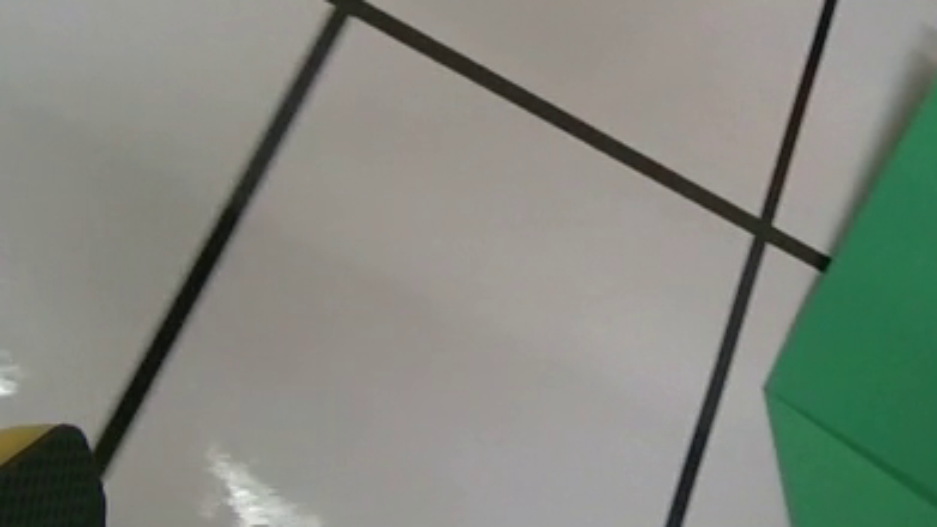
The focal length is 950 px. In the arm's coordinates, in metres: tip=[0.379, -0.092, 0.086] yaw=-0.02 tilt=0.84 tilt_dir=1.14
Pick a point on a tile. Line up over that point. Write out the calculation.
Tile: at (446, 350)
Spot straight below the gripper: (365, 446)
Gap right in the picture ≈ 0.014 m
Gap up in the picture ≈ 0.016 m
Picture right, in the arm's axes = (cos(yaw), sin(yaw)) = (cos(-0.02), sin(-0.02)) = (1.000, -0.020)
Picture up, in the arm's axes = (-sin(yaw), cos(yaw)) = (0.020, 1.000)
Move = gap right × picture right + gap up × picture up = 0.014 × (1.000, -0.020) + 0.016 × (0.020, 1.000) = (0.014, 0.016) m
Goal = tip + move = (0.379, -0.092) + (0.014, 0.016) = (0.393, -0.076) m
Length of the move = √(0.014² + 0.016²) = 0.021 m
Lined up before moving (within 0.02 m)? 0.021 ≥ 0.02, so no
